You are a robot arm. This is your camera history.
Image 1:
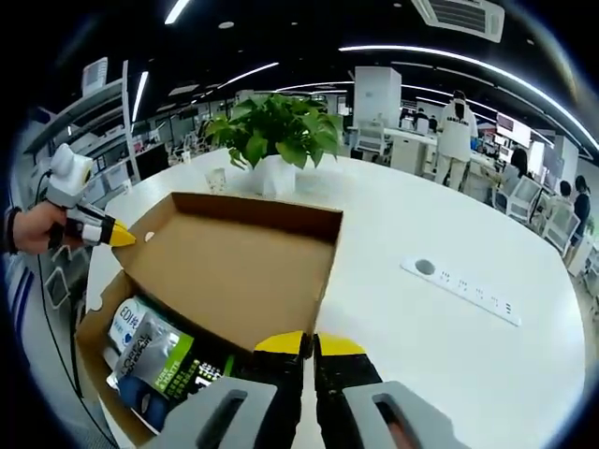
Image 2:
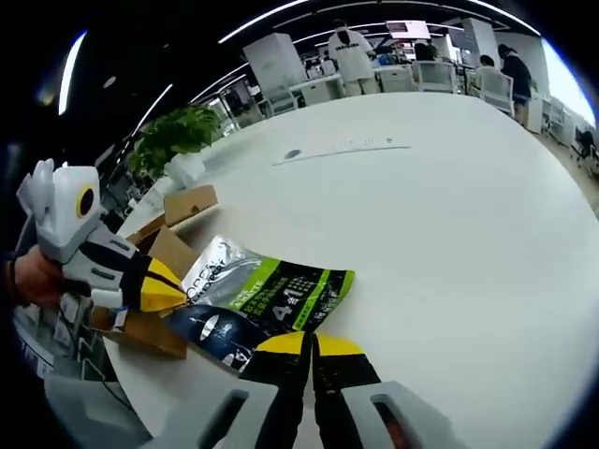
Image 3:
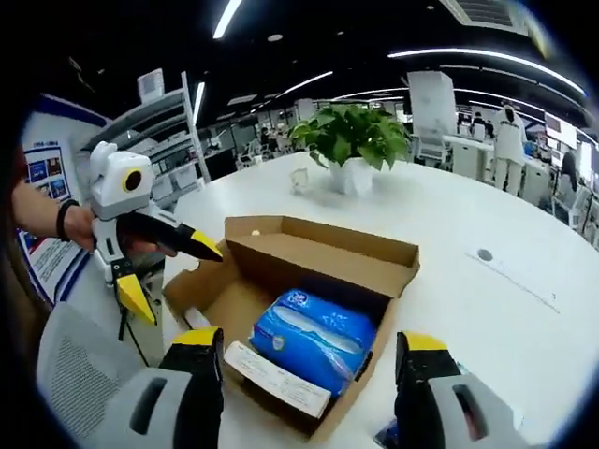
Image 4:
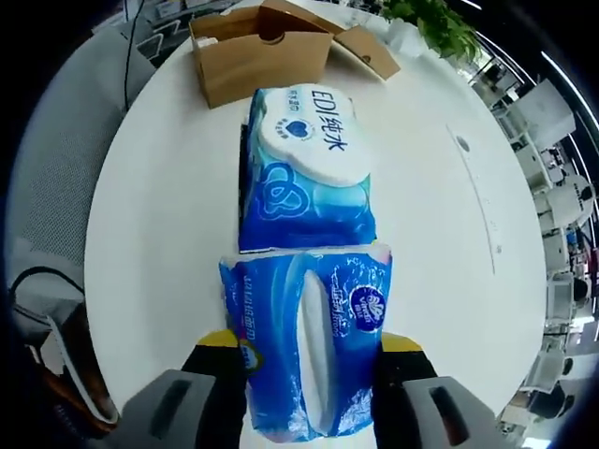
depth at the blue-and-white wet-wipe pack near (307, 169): 11 cm
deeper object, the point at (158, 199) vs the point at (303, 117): the point at (158, 199)
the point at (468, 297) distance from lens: 19 cm
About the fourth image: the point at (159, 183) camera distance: 15 cm
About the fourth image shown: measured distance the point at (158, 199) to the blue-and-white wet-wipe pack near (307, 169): 15 cm
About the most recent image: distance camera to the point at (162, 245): 14 cm
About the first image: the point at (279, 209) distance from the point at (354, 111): 538 cm
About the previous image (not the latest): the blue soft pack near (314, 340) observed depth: 18 cm
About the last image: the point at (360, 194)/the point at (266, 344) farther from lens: the point at (360, 194)
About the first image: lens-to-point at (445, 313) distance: 24 cm
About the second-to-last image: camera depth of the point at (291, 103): 509 cm
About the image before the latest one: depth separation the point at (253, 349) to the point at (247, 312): 6 cm
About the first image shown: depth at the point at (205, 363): 14 cm
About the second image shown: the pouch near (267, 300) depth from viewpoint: 15 cm
